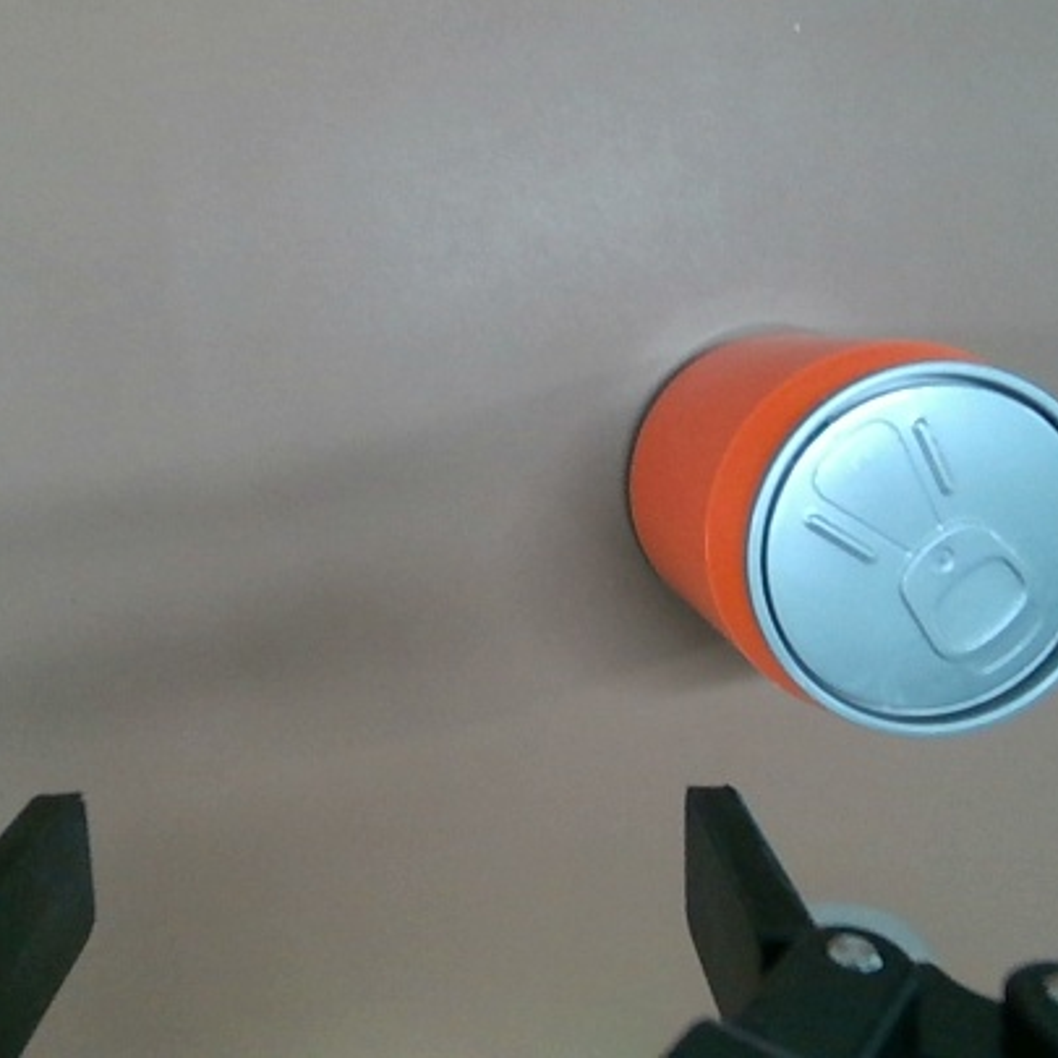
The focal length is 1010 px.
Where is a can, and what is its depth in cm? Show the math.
Position in the image: (886, 515)
Opposite edges: (793, 690), (956, 347)
Apparent span = sqrt((956 - 793)**2 + (690 - 347)**2) = 380 px
Actual span ~ 16.3 cm
Distance from the camera = focal length * actual span / apparent span = 1010 * 16.3 / 380 = 43.3 cm
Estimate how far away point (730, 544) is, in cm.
45.2
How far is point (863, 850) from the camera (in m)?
0.665
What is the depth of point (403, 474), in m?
0.629
